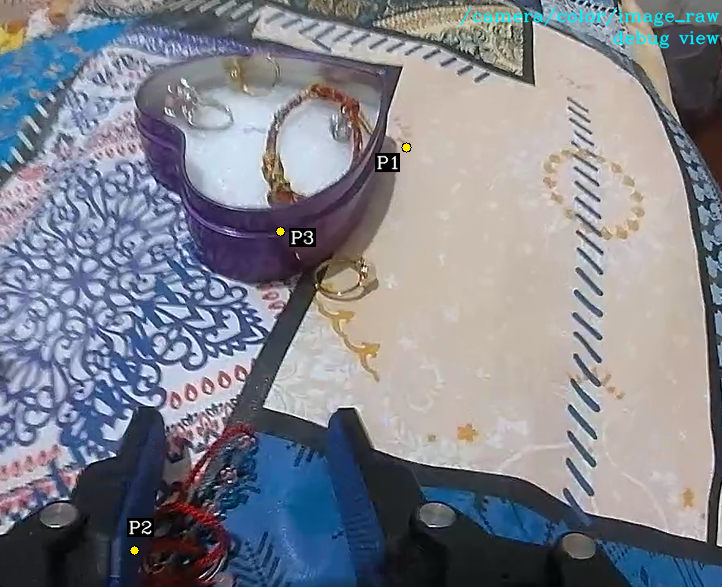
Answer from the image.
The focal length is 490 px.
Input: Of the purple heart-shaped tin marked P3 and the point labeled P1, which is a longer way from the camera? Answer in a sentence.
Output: The farther one is the point labeled P1.
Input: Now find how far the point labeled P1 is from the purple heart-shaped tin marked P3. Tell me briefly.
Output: Roughly 0.092 metres.
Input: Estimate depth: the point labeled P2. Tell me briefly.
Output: Maybe 0.067 metres.
